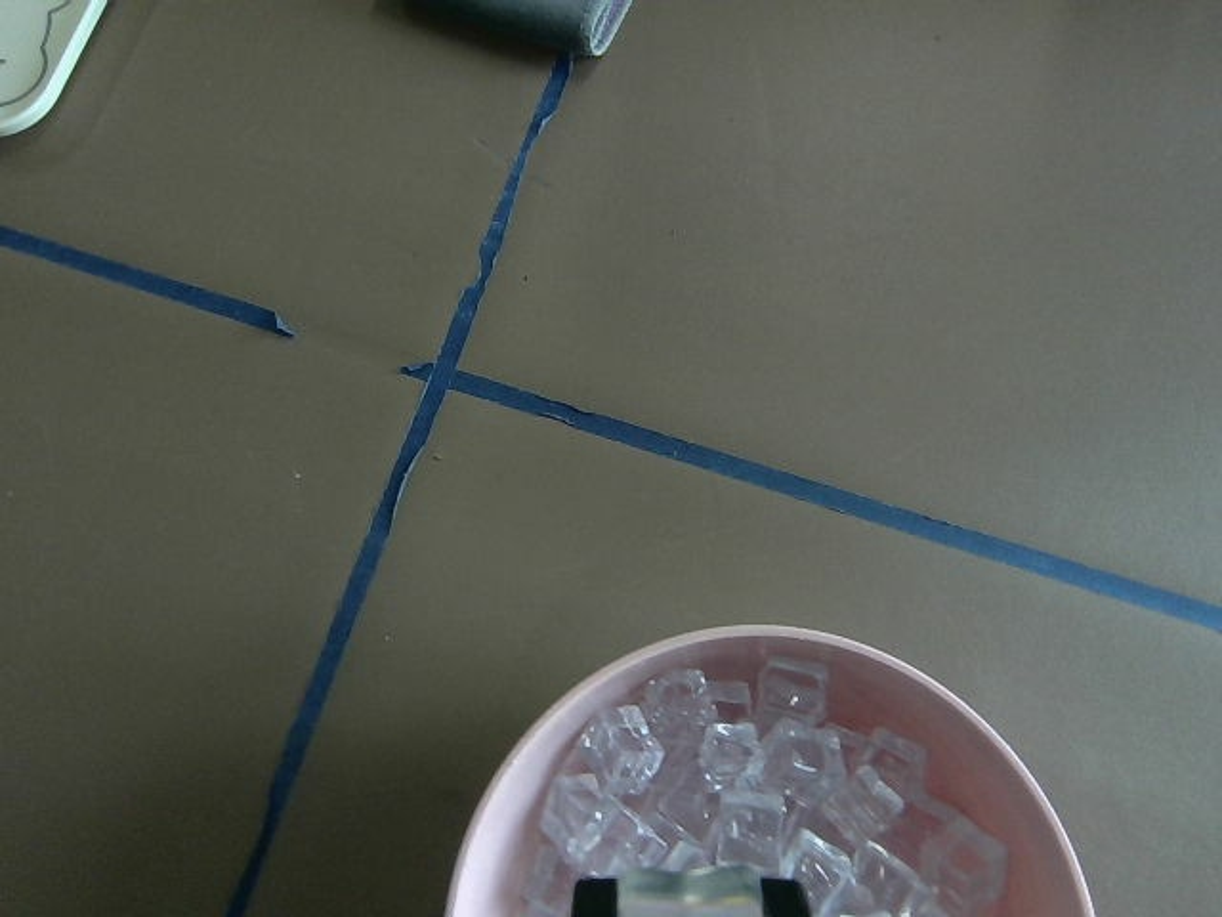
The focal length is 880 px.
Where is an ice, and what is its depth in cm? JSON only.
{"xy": [732, 744], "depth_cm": 32.0}
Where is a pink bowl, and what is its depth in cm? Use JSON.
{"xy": [978, 772], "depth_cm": 30.0}
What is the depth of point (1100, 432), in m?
0.402
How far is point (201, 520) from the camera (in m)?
0.403
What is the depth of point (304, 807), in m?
0.375
